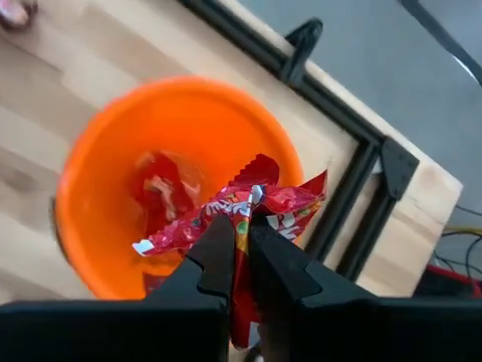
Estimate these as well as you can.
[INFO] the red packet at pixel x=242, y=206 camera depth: 11 centimetres
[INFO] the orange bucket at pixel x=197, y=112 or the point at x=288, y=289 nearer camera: The point at x=288, y=289
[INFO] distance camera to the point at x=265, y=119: 23 centimetres
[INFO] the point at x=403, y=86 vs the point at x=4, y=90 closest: The point at x=4, y=90
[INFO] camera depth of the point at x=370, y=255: 44 centimetres
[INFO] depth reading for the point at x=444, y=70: 164 centimetres
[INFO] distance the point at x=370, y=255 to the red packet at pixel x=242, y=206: 38 centimetres
